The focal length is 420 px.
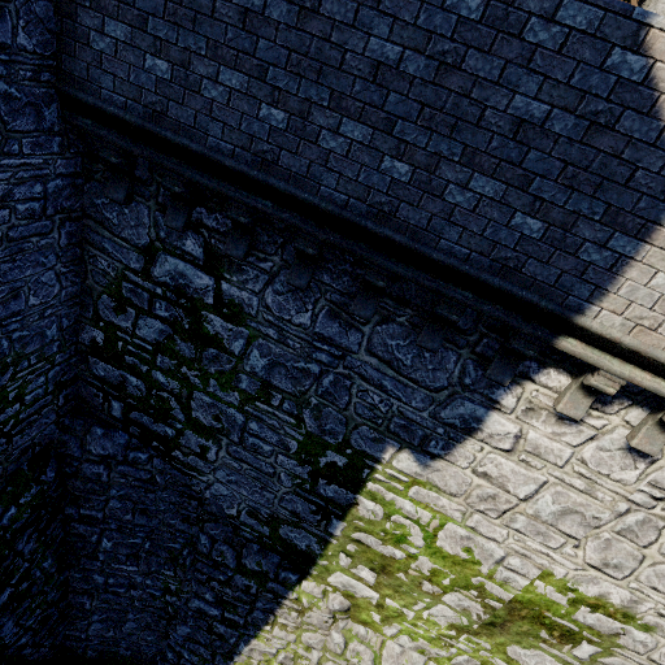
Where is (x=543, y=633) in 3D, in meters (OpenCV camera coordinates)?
(3.81, 5.43, 7.58)

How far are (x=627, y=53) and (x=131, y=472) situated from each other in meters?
9.98

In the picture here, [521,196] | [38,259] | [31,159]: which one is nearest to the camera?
[521,196]

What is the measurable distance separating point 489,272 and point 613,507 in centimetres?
418

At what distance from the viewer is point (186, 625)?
32.5 feet

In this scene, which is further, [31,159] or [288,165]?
[31,159]

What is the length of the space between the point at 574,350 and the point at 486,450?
2.18m

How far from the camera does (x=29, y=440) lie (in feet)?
25.7

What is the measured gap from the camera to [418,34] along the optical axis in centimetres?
396

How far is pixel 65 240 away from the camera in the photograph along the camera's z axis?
6.49m

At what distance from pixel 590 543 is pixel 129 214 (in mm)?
8707

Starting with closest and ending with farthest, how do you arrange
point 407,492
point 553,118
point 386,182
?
point 553,118
point 386,182
point 407,492

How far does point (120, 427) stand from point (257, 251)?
17.5ft

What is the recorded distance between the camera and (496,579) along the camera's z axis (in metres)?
7.36

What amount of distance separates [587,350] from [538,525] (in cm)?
334

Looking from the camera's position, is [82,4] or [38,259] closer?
[82,4]

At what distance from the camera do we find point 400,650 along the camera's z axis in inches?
351

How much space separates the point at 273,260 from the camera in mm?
5961

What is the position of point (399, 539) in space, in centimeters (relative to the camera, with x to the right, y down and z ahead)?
(122, 380, 764)

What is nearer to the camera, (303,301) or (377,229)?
(377,229)

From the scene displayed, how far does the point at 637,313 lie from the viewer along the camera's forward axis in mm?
4451

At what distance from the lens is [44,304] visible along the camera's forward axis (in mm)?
6675

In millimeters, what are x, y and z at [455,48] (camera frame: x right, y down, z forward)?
(1149, -2664, 3926)
